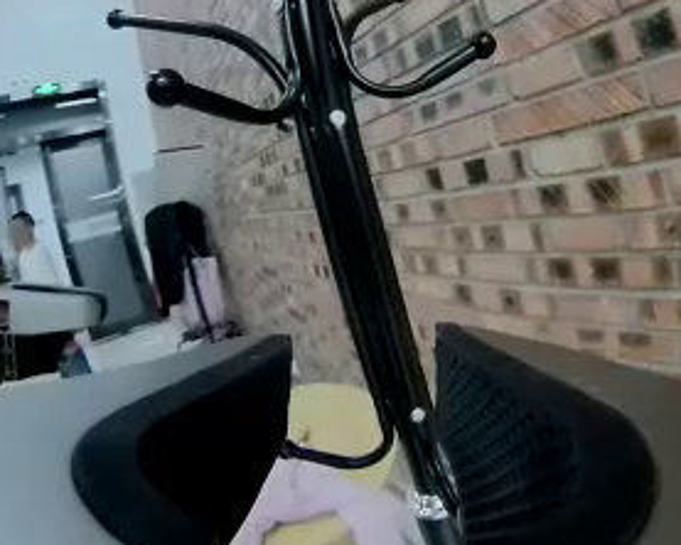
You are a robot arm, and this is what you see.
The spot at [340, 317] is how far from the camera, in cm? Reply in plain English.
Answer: In camera coordinates, the spot at [340, 317] has a depth of 146.9 cm.
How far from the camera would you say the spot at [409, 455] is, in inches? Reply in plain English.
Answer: The depth of the spot at [409, 455] is 14.4 in.
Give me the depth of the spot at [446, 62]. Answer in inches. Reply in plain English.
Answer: Measured from the camera, the spot at [446, 62] is 10.0 in away.
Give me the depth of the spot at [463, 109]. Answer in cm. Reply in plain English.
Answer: Seen from the camera, the spot at [463, 109] lies at a depth of 60.9 cm.
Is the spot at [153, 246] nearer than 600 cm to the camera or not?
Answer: Yep.
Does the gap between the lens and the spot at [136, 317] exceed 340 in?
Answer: Nope.
